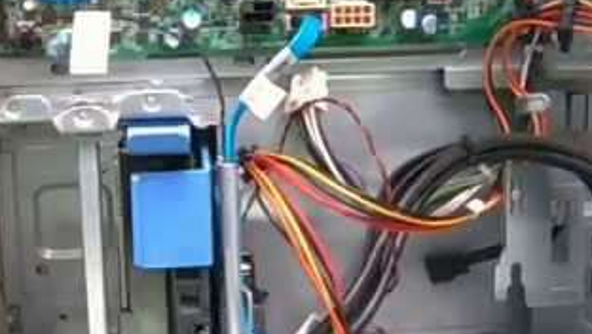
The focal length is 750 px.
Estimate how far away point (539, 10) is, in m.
0.313
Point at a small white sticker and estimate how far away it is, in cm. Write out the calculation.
Pixel: (92, 25)
Edge pixels: (88, 74), (93, 11)
Apparent span = sqrt((93 - 88)^2 + (74 - 11)^2) = 63 px
Actual span: about 2.4 cm
Distance from the camera = focal length * actual span / apparent span = 750 * 2.4 / 63 = 28.6 cm
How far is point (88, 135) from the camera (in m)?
0.199
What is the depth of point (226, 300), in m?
0.212
